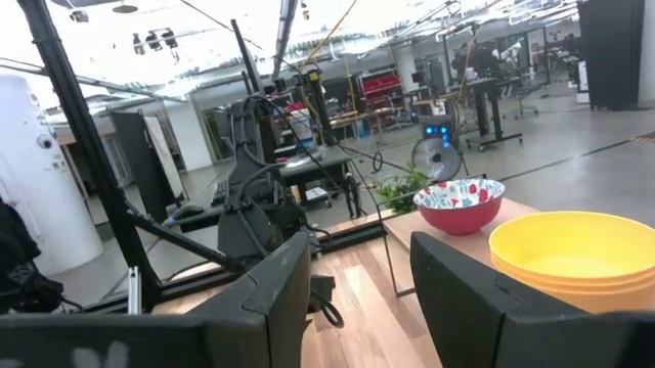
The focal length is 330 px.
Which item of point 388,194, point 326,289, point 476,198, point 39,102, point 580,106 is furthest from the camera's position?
point 580,106

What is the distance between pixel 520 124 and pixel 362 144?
100.59 inches

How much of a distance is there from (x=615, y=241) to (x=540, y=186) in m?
3.393

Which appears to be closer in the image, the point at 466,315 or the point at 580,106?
the point at 466,315

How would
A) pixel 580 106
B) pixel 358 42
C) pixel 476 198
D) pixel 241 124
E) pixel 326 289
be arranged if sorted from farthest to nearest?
pixel 580 106, pixel 358 42, pixel 241 124, pixel 476 198, pixel 326 289

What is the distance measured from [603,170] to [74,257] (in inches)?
222.62

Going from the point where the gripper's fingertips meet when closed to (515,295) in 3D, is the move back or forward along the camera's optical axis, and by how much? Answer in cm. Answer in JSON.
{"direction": "back", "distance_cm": 4.5}

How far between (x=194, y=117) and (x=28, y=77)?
73.94 inches

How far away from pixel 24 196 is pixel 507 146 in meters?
5.801

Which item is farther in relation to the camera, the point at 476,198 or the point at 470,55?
the point at 470,55

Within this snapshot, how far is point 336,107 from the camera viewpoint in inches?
197.81

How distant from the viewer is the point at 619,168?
3.123m

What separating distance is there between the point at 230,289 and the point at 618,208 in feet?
10.635

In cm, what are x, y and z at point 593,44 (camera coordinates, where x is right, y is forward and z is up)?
(388.0, 482.4, 207.8)

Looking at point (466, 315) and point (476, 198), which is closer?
point (466, 315)

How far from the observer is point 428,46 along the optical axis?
16.494 feet

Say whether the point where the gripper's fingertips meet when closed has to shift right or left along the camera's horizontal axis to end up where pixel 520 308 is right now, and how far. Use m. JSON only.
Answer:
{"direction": "right", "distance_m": 0.024}

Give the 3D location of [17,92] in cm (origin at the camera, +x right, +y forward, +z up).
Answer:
(-317.6, 336.6, 95.7)

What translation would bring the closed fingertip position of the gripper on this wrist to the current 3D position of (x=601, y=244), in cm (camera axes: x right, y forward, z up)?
(23.4, 18.6, -3.4)

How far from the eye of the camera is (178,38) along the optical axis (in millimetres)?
4480

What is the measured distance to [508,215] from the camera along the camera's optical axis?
47.8 cm

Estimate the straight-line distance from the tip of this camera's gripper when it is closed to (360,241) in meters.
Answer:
0.766

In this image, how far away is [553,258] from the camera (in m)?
0.320

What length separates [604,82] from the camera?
4.852 meters

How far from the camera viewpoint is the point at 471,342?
0.228 feet

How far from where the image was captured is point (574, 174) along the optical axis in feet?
10.601

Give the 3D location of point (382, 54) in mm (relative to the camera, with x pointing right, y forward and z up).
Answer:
(807, 4981, 1976)
